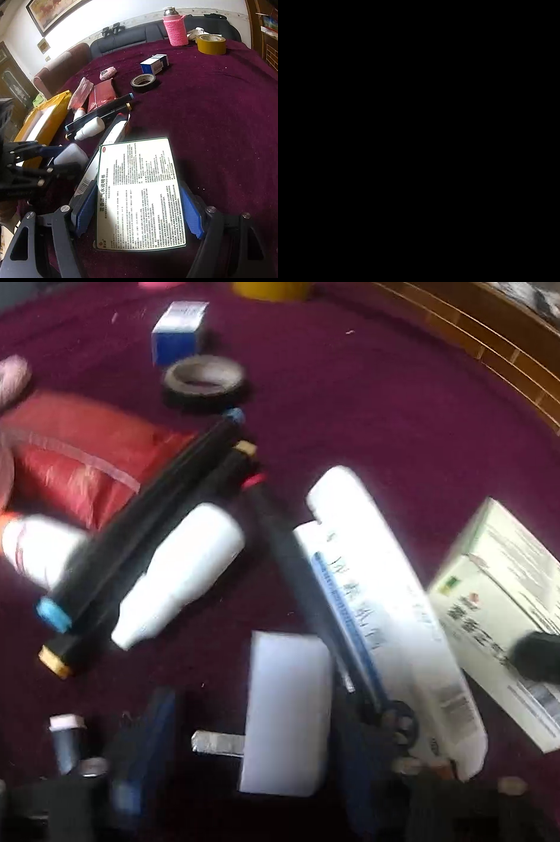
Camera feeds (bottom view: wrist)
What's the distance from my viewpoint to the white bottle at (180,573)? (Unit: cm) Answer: About 14.2 cm
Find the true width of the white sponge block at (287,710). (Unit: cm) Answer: About 2.3 cm
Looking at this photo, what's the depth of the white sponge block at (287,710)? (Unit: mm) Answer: About 98 mm
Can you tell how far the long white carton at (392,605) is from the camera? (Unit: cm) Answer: About 12.8 cm
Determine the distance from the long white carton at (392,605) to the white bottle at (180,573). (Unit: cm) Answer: About 8.2 cm
